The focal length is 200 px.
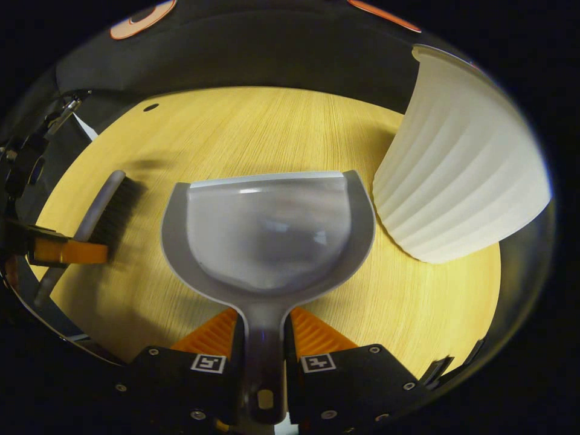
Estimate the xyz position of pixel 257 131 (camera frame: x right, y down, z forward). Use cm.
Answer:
(-4.5, -15.1, 26.9)

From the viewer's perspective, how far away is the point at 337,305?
0.16 meters

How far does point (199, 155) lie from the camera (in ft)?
0.78

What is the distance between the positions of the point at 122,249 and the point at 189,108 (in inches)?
13.43

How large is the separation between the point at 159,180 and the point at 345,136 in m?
0.28

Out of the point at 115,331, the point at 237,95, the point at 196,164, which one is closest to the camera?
the point at 115,331

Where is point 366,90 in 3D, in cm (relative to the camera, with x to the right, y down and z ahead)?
(20.7, -35.2, 35.4)

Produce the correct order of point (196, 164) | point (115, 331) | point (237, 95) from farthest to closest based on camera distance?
point (237, 95)
point (196, 164)
point (115, 331)

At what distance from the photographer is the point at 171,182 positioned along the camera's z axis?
211mm

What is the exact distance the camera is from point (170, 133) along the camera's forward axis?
26.3 cm

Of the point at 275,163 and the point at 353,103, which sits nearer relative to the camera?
the point at 275,163

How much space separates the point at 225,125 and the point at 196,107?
4.85 inches

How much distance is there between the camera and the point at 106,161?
229 mm

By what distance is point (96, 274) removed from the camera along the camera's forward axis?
0.14m

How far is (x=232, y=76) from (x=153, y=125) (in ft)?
0.78

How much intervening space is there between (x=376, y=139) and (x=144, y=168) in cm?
37.8

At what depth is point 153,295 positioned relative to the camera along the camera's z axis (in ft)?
0.47

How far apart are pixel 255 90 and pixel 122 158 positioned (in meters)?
0.33

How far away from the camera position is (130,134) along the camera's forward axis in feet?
0.87

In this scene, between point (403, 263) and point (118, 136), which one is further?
point (118, 136)

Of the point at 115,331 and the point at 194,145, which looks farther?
the point at 194,145

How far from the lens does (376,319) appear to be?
0.15m

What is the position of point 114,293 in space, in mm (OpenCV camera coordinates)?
(-191, 98, 132)
